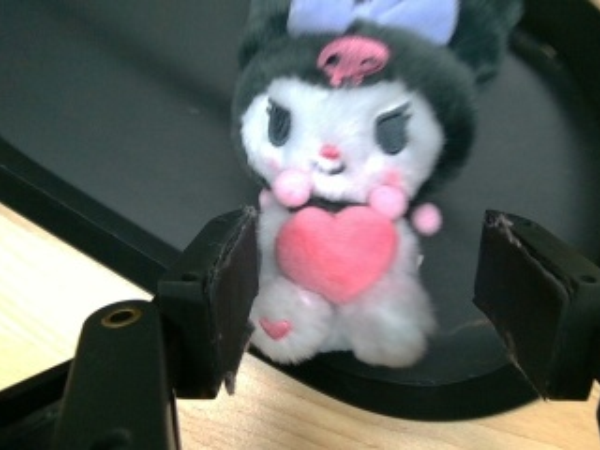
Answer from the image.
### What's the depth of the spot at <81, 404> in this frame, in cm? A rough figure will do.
Approx. 5 cm

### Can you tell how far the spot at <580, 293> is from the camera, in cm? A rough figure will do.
Approx. 6 cm

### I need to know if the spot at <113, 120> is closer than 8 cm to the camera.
No

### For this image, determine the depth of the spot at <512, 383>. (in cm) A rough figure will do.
Approx. 13 cm

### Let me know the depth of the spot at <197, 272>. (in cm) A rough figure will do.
Approx. 7 cm

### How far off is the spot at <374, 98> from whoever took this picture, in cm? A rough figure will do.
Approx. 11 cm

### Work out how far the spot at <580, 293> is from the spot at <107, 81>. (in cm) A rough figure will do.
Approx. 17 cm

